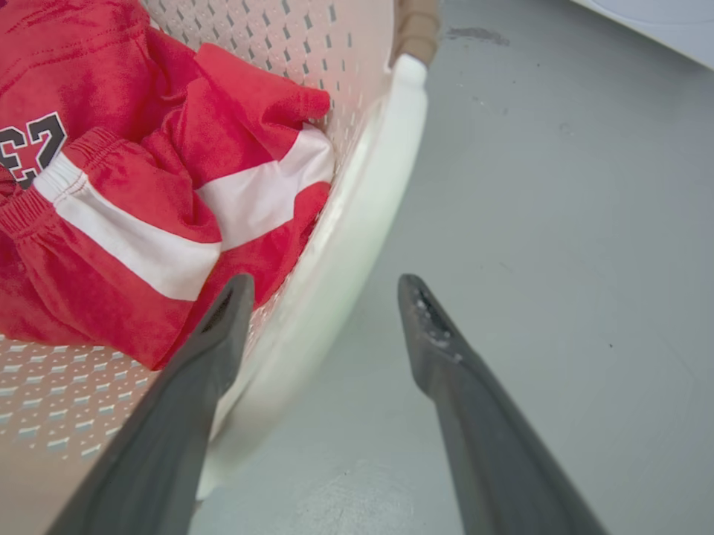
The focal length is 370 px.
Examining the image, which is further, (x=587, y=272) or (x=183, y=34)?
(x=587, y=272)

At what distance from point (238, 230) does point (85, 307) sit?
0.309 feet

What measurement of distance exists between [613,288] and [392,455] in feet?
0.666

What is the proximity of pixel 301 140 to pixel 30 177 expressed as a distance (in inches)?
5.78

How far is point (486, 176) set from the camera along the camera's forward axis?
0.918ft

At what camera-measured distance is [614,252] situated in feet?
0.949

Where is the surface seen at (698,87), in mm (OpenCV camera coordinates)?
(266, -141, 299)

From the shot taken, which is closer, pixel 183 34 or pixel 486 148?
pixel 183 34

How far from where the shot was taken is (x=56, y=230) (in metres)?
0.172

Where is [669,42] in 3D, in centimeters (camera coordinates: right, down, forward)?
(20.0, -14.4, 24.3)

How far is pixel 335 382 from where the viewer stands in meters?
0.257

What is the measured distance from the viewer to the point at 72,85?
174mm

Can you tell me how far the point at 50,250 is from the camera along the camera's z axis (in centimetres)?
17.8

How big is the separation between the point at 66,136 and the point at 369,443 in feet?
0.869

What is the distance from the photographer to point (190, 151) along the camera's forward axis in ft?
0.669

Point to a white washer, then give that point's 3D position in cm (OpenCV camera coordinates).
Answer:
[699, 37], at (20.8, -14.0, 22.9)

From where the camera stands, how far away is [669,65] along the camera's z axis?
0.939 ft
